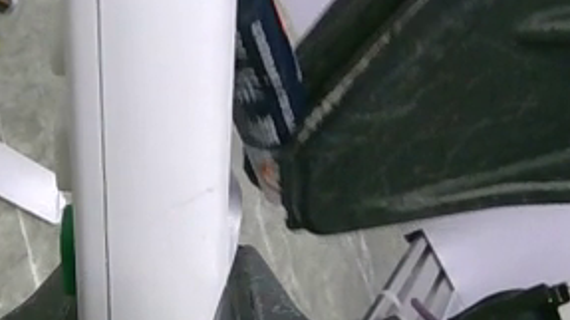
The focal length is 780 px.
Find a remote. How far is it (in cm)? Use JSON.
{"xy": [151, 84], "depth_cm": 7.7}
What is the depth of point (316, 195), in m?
0.096
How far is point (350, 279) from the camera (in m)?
0.609
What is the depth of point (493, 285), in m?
0.785
